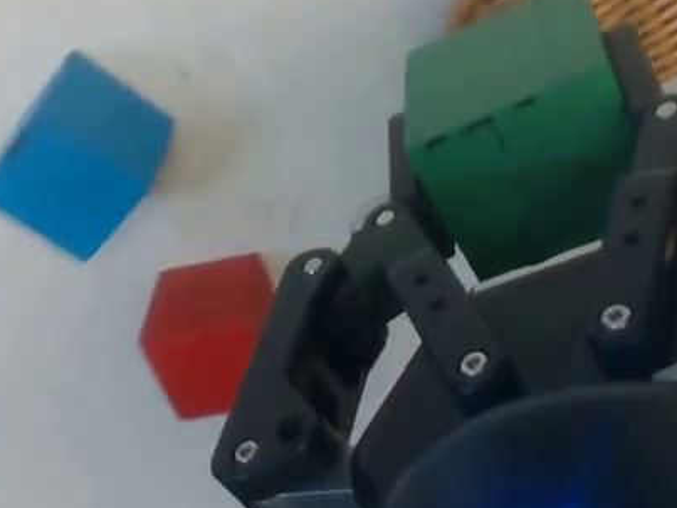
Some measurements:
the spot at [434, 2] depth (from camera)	387mm
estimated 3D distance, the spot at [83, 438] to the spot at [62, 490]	46mm
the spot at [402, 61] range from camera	402mm
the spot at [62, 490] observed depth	576mm
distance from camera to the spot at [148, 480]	566mm
